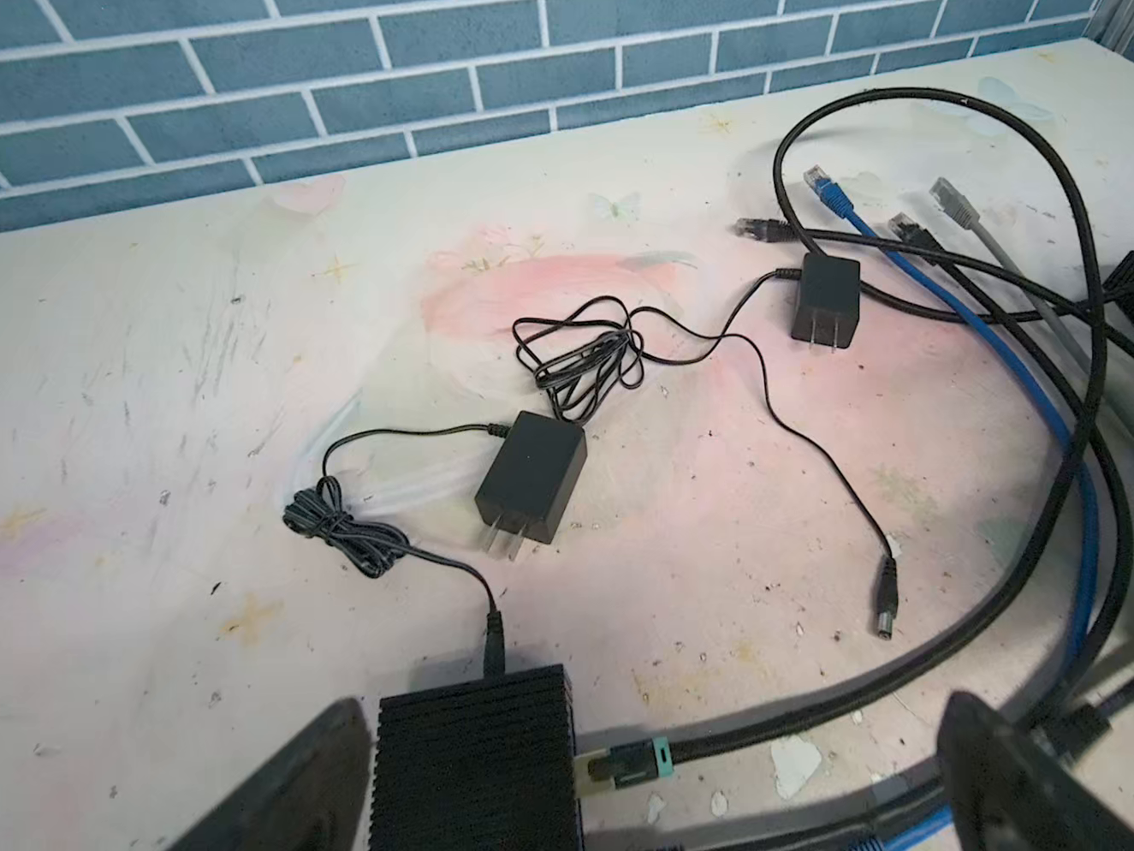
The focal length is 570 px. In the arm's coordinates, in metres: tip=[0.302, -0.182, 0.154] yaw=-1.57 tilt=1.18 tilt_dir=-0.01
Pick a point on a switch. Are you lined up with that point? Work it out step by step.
Switch: pixel (472, 759)
Where the gripper would land, going straight down: (628, 829)
Error right in the picture ≈ -0.054 m
Error up in the picture ≈ 0.016 m
Picture right, in the arm's axes = (cos(yaw), sin(yaw)) = (cos(-1.57), sin(-1.57)) = (0.001, -1.000)
Picture up, in the arm's axes = (-sin(yaw), cos(yaw)) = (1.000, 0.001)
Move = error right × picture right + error up × picture up = -0.054 × (0.001, -1.000) + 0.016 × (1.000, 0.001) = (0.016, 0.054) m
Target = tip + move = (0.302, -0.182) + (0.016, 0.054) = (0.318, -0.128) m
Length of the move = √(0.016² + 0.054²) = 0.056 m
Lined up (within 0.02 m)? 0.056 ≥ 0.02, so no
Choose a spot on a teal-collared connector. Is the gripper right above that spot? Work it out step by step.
Teal-collared connector: pixel (630, 759)
Where the gripper would land, going straight down: (628, 829)
Error right in the picture ≈ 0.000 m
Error up in the picture ≈ 0.017 m
Picture right, in the arm's axes = (cos(yaw), sin(yaw)) = (cos(-1.57), sin(-1.57)) = (0.001, -1.000)
Picture up, in the arm's axes = (-sin(yaw), cos(yaw)) = (1.000, 0.001)
Move = error right × picture right + error up × picture up = 0.000 × (0.001, -1.000) + 0.017 × (1.000, 0.001) = (0.017, 0.000) m
Target = tip + move = (0.302, -0.182) + (0.017, 0.000) = (0.319, -0.182) m
Length of the move = √(0.017² + 0.000²) = 0.017 m
Lined up (within 0.02 m)? 0.017 < 0.02, so yes
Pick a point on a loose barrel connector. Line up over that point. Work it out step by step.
Loose barrel connector: pixel (885, 598)
Where the gripper would land, going straight down: (628, 829)
Error right in the picture ≈ 0.111 m
Error up in the picture ≈ 0.075 m
Picture right, in the arm's axes = (cos(yaw), sin(yaw)) = (cos(-1.57), sin(-1.57)) = (0.001, -1.000)
Picture up, in the arm's axes = (-sin(yaw), cos(yaw)) = (1.000, 0.001)
Move = error right × picture right + error up × picture up = 0.111 × (0.001, -1.000) + 0.075 × (1.000, 0.001) = (0.075, -0.111) m
Target = tip + move = (0.302, -0.182) + (0.075, -0.111) = (0.377, -0.293) m
Length of the move = √(0.075² + (-0.111)²) = 0.134 m
Lined up before the move (within 0.02 m)? 0.134 ≥ 0.02, so no
